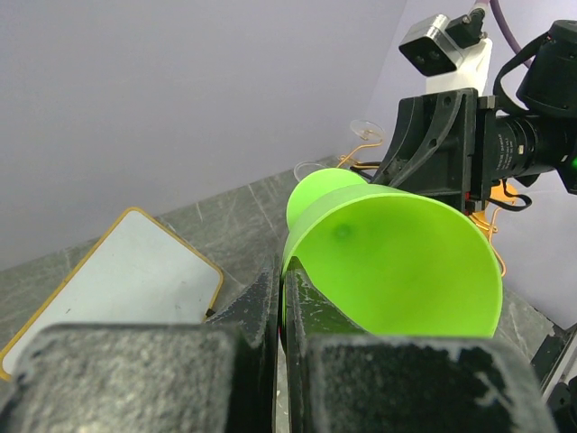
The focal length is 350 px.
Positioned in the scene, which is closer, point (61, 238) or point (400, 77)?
point (61, 238)

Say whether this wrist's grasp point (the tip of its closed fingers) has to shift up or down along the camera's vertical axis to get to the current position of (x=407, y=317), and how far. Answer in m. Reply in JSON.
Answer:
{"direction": "down", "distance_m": 0.029}

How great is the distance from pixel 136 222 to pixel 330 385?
61.2cm

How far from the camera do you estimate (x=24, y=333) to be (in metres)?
0.412

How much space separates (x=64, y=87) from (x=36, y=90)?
0.113ft

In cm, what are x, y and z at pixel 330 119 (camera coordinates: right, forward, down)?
(11.6, 96.0, -27.0)

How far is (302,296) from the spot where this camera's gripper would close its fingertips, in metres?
0.052

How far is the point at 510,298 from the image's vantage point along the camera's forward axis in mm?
803

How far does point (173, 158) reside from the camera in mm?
708

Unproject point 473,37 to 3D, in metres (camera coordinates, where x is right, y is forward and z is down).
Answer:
(0.141, 0.265, -0.138)

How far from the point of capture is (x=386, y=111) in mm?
967

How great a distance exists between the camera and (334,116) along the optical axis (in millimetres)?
966

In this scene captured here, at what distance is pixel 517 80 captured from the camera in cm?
71.3

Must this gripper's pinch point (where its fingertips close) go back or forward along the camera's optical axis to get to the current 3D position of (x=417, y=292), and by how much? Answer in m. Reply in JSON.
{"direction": "forward", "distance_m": 0.023}

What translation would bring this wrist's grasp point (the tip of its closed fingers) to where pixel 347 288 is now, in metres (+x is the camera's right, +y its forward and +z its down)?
(0.032, 0.045, 0.019)

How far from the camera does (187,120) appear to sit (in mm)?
671

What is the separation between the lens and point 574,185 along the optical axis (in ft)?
0.980

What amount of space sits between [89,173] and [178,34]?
0.916 ft

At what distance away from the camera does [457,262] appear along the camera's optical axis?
152 millimetres

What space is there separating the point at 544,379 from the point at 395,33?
2.733 feet

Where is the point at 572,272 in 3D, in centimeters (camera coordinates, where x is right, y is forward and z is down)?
(61.5, 75.2, 11.6)

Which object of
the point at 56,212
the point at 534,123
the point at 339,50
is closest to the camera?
the point at 534,123

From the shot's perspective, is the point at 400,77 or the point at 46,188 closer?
the point at 46,188

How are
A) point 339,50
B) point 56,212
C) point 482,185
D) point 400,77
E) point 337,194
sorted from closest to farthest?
point 337,194 → point 482,185 → point 56,212 → point 339,50 → point 400,77

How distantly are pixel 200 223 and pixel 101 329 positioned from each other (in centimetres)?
77.0

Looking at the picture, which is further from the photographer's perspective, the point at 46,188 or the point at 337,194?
the point at 46,188

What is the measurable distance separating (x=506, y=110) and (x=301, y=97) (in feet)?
1.920
